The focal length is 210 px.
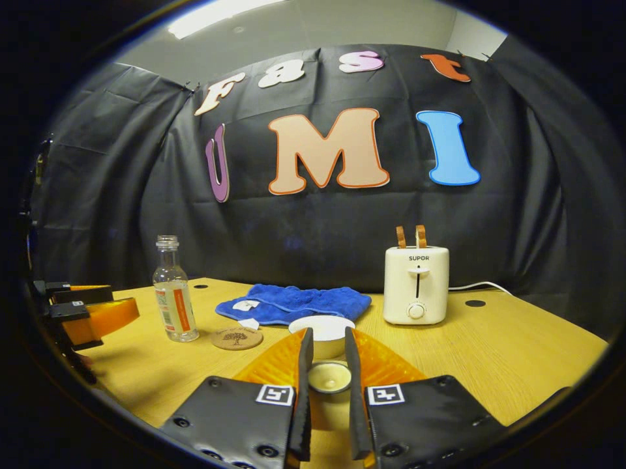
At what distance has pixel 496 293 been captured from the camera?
1.353ft

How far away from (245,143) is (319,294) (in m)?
0.654

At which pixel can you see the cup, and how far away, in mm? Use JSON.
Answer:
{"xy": [323, 326], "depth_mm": 274}

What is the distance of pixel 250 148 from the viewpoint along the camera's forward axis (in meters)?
0.688

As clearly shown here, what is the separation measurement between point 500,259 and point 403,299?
0.403m

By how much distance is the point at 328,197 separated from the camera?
61.3cm

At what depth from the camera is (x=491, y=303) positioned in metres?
0.352

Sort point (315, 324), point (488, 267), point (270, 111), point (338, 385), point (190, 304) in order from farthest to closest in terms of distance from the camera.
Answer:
point (270, 111) → point (488, 267) → point (190, 304) → point (315, 324) → point (338, 385)

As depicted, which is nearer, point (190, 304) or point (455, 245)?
point (190, 304)

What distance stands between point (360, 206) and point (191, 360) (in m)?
0.579

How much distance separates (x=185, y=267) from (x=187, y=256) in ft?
0.212

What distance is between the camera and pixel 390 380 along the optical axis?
0.207 feet

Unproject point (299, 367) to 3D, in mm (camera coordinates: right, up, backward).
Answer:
(-8, -72, -81)

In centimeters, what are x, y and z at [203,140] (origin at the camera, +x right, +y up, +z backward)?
(-51.7, 49.4, -78.1)

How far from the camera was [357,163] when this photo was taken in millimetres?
577

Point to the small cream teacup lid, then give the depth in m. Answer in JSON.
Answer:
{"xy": [329, 378], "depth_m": 0.088}

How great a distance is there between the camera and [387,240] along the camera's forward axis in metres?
0.572

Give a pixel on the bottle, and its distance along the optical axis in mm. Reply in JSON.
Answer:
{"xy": [174, 292], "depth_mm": 273}

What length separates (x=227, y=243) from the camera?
0.757 meters
